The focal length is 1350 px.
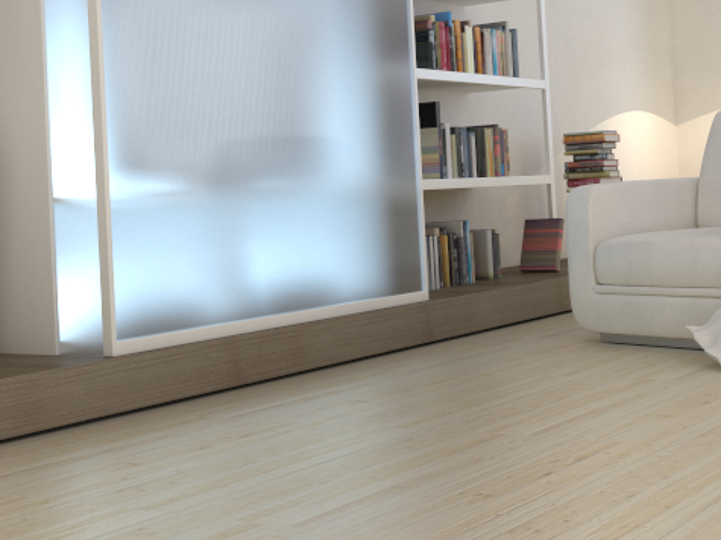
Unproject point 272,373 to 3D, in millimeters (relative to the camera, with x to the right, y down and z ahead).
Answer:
(-278, 327, 4327)

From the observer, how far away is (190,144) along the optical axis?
406 centimetres

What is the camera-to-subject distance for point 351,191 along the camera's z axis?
187 inches

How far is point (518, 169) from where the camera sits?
7.21 metres

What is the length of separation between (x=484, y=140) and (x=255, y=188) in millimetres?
2062

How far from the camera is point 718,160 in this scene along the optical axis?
5080 mm

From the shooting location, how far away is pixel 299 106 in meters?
4.51

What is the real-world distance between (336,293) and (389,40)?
3.27ft

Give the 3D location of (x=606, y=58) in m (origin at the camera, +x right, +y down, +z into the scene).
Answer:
(1.52, -1.30, 8.20)

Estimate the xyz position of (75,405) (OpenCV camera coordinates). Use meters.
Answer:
(-0.76, 0.36, 3.64)

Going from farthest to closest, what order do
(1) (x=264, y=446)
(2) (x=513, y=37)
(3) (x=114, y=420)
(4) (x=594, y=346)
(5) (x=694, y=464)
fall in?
1. (2) (x=513, y=37)
2. (4) (x=594, y=346)
3. (3) (x=114, y=420)
4. (1) (x=264, y=446)
5. (5) (x=694, y=464)

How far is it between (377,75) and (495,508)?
270 centimetres

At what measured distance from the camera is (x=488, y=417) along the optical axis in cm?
342

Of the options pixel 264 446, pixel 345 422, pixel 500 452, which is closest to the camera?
pixel 500 452

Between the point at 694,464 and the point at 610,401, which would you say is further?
the point at 610,401

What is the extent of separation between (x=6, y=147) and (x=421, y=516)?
6.87ft

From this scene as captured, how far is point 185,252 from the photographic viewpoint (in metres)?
4.04

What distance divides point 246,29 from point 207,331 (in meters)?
0.97

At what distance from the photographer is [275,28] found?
14.4 ft

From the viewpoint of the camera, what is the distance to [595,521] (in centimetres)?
232

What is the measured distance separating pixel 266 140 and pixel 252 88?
0.57ft

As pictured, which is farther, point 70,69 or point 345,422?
point 70,69

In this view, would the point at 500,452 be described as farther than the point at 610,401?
No
